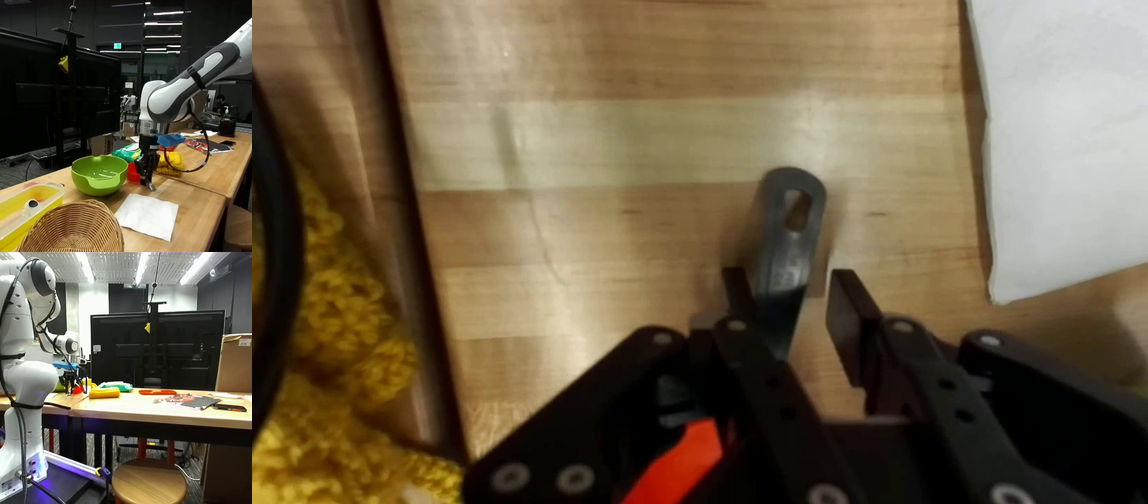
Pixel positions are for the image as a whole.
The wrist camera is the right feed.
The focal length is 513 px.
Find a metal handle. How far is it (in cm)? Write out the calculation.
Location: (786, 258)
Endpoints: (752, 256), (810, 267)
Apparent size = sqrt((810 - 752)^2 + (267 - 256)^2) = 59 px
Real size ≈ 1.9 cm
Depth = focal length * real size / apparent size = 513 * 1.9 / 59 = 16.5 cm
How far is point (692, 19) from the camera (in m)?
0.15
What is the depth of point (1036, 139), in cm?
17.1
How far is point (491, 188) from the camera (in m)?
0.16
